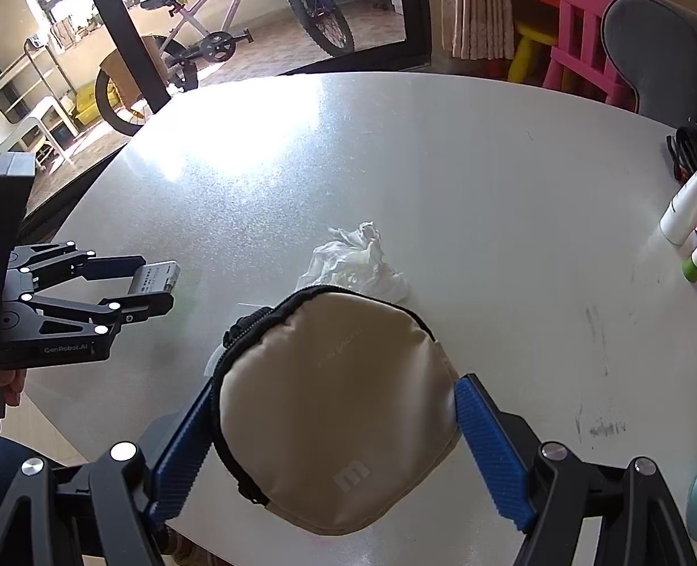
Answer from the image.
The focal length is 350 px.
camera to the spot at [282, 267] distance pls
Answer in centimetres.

Depth: 26.4 cm.

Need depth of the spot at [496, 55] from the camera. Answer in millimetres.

About 1043 mm.

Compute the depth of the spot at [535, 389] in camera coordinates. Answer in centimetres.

The camera is 18.3 cm from the spot at [535, 389].

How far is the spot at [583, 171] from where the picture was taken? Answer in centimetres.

Somewhere near 26.7 cm.

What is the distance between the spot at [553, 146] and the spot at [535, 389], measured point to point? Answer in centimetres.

Roughly 24.6 cm.

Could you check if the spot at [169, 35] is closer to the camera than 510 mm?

No.

